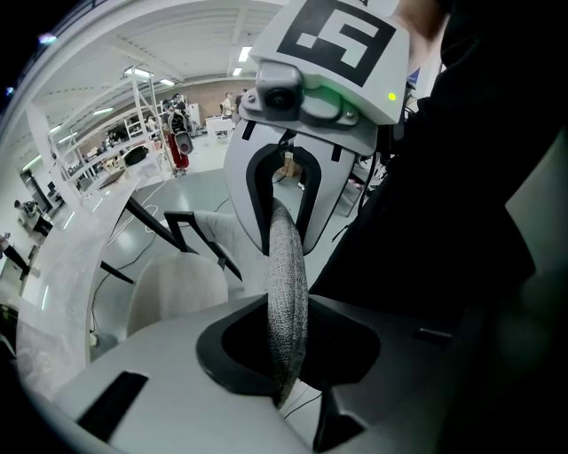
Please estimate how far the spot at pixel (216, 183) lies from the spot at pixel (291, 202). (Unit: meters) 1.064 m or so.
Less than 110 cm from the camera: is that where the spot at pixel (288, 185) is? no
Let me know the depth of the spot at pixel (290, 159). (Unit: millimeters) I'd say 1741 mm.
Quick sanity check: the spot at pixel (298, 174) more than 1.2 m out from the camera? yes
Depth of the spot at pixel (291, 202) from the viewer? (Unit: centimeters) About 149.3 cm.
